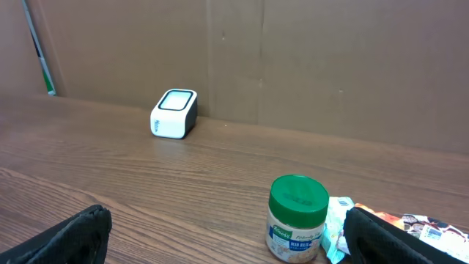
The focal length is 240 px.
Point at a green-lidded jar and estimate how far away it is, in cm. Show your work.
Pixel: (298, 200)
Edge pixels: (268, 214), (323, 223)
Size in pixels = sqrt((323 - 268)^2 + (223 - 214)^2) = 56 px
Physical size: about 5.9 cm
Depth = focal length * physical size / size in pixels = 240 * 5.9 / 56 = 25.3 cm
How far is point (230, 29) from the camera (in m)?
0.58
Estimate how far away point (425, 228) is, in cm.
29.3
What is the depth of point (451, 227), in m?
0.29
